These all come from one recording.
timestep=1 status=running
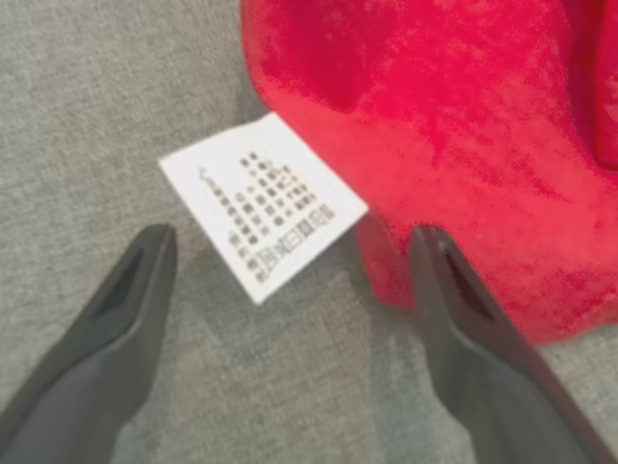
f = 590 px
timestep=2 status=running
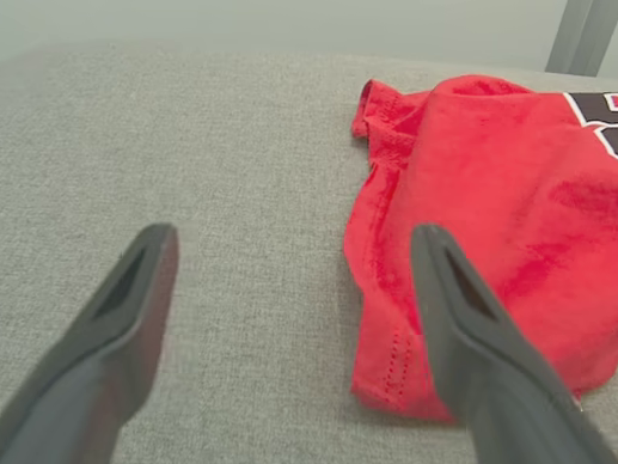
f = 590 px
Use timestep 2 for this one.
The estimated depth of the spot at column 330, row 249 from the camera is 28 cm.
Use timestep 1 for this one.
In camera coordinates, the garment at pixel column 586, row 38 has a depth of 13 cm.
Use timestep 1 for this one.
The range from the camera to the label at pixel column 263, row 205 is 10 cm.
